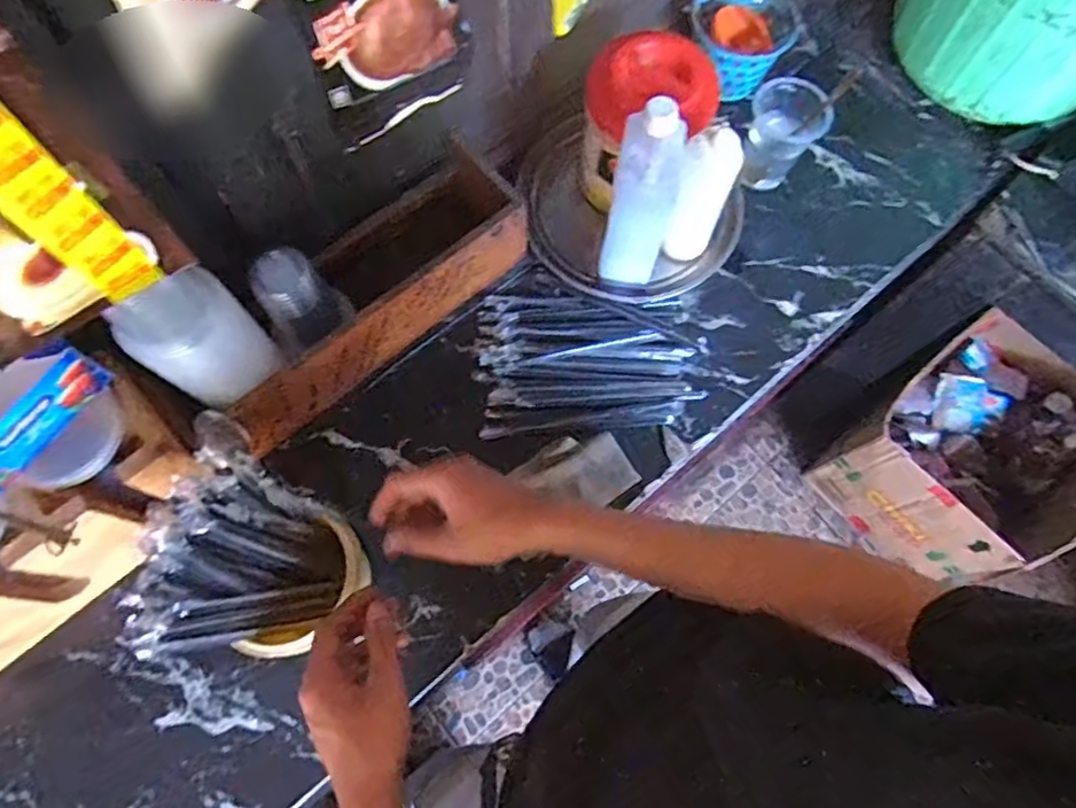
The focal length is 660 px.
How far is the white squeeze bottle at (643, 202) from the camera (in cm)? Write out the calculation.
Opposite edges: (664, 96), (625, 284)
Real span: about 21.0 cm
Apparent span = sqrt((664 - 625)^2 + (284 - 96)^2) = 192 px
Distance from the camera = focal length * real span / apparent span = 660 * 21.0 / 192 = 72.2 cm
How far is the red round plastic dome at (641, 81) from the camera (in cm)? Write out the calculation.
Opposite edges: (584, 88), (720, 88)
Real span: about 14.8 cm
Apparent span = 720 - 584 = 136 px
Distance from the camera = focal length * real span / apparent span = 660 * 14.8 / 136 = 71.8 cm
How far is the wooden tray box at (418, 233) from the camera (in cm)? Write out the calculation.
Opposite edges: (235, 418), (514, 189)
Real span: about 40.3 cm
Apparent span = sqrt((514 - 235)^2 + (418 - 189)^2) = 361 px
Distance from the camera = focal length * real span / apparent span = 660 * 40.3 / 361 = 73.7 cm
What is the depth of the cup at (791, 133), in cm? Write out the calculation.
Opposite edges: (823, 91), (741, 183)
Real span: about 15.4 cm
Apparent span = sqrt((823 - 741)^2 + (183 - 91)^2) = 123 px
Distance from the camera = focal length * real span / apparent span = 660 * 15.4 / 123 = 82.6 cm
